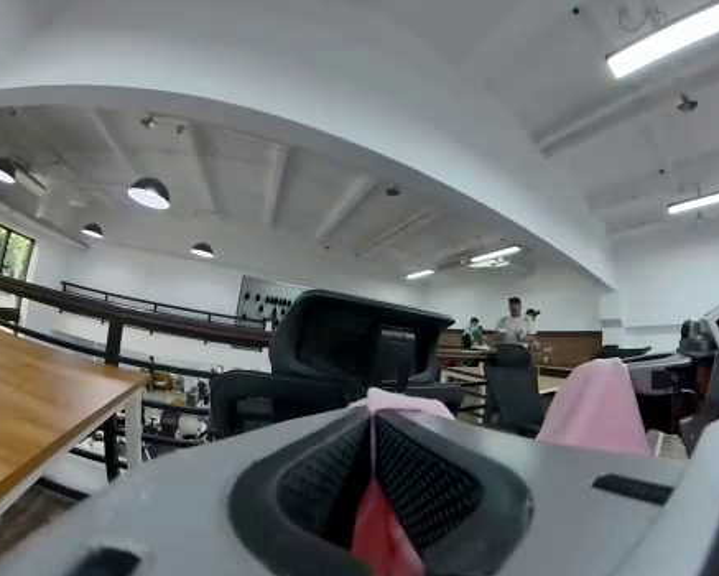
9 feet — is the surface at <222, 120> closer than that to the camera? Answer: Yes.
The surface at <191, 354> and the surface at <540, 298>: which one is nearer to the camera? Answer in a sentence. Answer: For the surface at <191, 354> versus the surface at <540, 298>, closer to the camera is the surface at <540, 298>.
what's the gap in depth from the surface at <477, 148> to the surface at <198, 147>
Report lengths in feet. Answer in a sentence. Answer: Relative to the surface at <477, 148>, the surface at <198, 147> is further back by 5.0 feet.
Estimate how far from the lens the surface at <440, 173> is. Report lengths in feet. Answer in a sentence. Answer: The surface at <440, 173> appears at a camera distance of 5.6 feet.
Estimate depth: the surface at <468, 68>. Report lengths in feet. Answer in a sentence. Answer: The distance from the camera to the surface at <468, 68> is 6.3 feet.
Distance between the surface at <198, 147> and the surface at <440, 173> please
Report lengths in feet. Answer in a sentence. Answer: distance from the surface at <198, 147> to the surface at <440, 173> is roughly 13.5 feet
